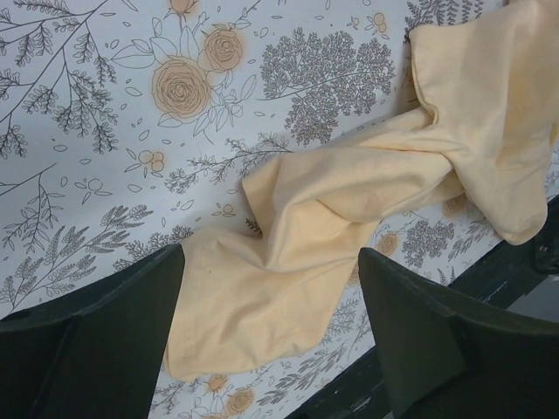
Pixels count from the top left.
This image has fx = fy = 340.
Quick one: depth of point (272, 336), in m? The distance from the camera to point (272, 336) is 0.286 m.
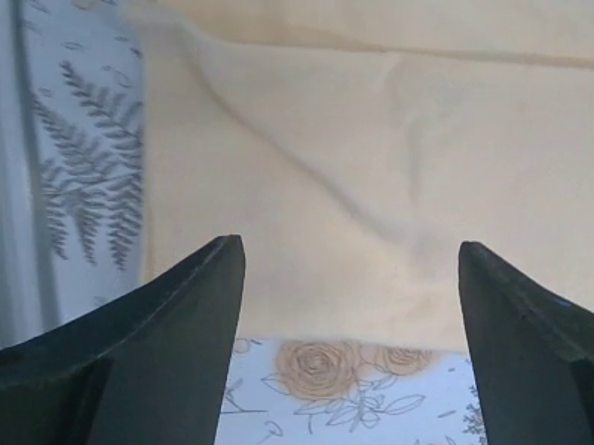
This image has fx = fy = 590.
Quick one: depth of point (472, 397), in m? The distance from the camera to point (472, 397) is 0.291 m.
